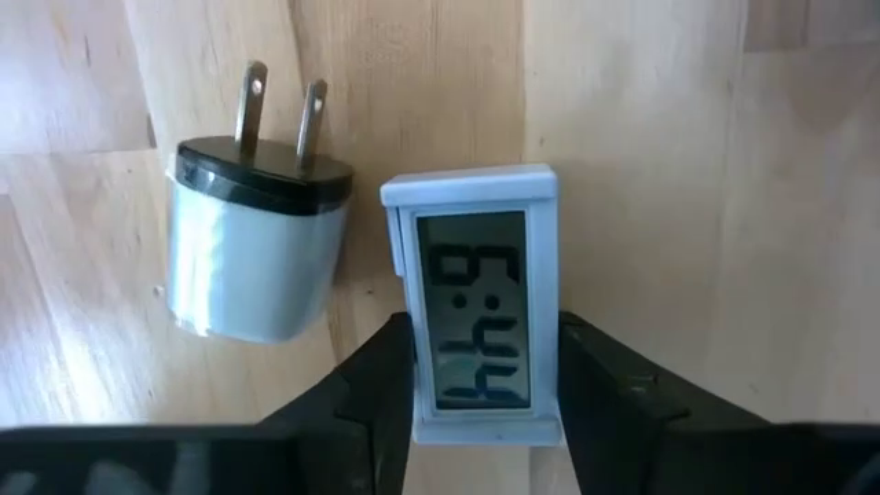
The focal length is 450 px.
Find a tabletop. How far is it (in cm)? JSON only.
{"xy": [689, 206], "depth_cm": 9.6}
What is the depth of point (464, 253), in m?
0.094
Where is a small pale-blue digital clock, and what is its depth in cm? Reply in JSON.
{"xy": [472, 326], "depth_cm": 9.9}
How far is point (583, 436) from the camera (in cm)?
8.2
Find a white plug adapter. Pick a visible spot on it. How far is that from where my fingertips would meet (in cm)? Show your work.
Where the fingertips would meet: at (485, 329), depth ≈ 11.0 cm
White plug adapter: at (253, 241), depth ≈ 7.7 cm
Ahead = object depth − fingertip depth = 7.7 − 11.0 = -3.3 cm
Right of the fingertips ≈ -4.3 cm
Down from the fingertips ≈ -2.1 cm
Straight-line distance = √(ahead² + right² + down²) = √((-3.3)² + (-4.3)² + (-2.1)²) = 5.8 cm
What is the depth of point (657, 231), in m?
0.098
